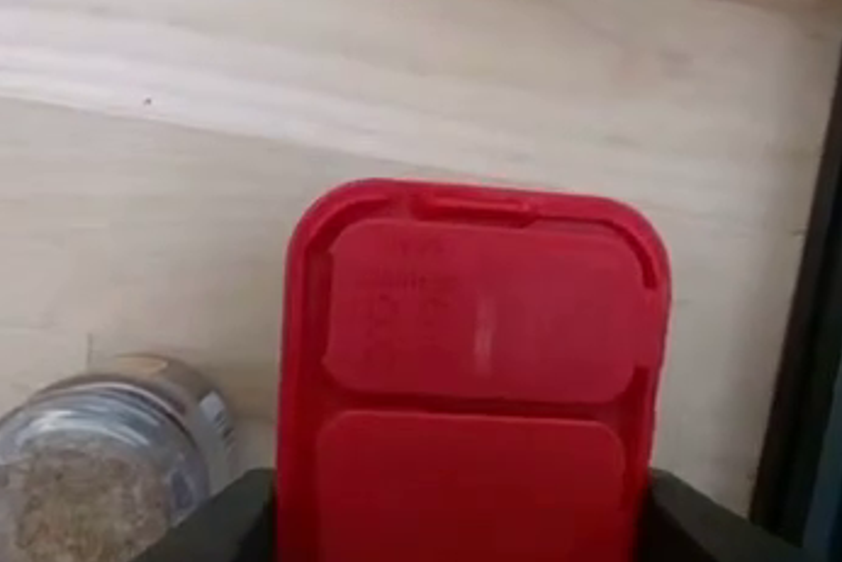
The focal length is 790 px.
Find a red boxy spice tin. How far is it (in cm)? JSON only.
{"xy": [480, 298], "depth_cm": 9.2}
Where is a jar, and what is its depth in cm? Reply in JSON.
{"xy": [96, 468], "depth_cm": 11.7}
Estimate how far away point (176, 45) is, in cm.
16.2
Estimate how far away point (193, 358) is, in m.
0.170
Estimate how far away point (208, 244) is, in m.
0.167
